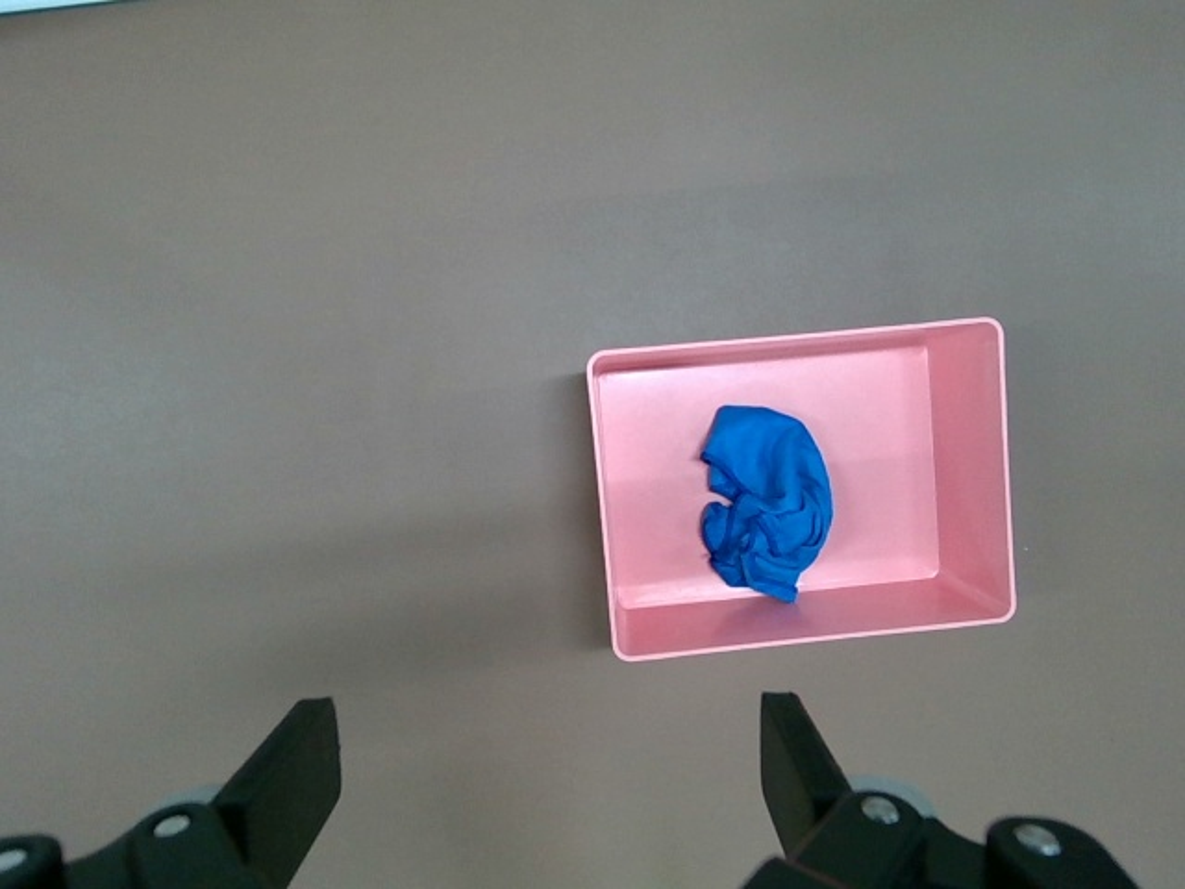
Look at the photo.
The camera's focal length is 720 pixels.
**Question:** What's the trash near column 765, row 499's width?
**Answer:** 106mm

**Question:** how big is the trash near column 765, row 499 lengthwise
**Answer:** 165mm

**Question:** What is the true 3D distance from the pink bin near column 963, row 465 to the trash near column 765, row 499?
**Answer:** 171mm

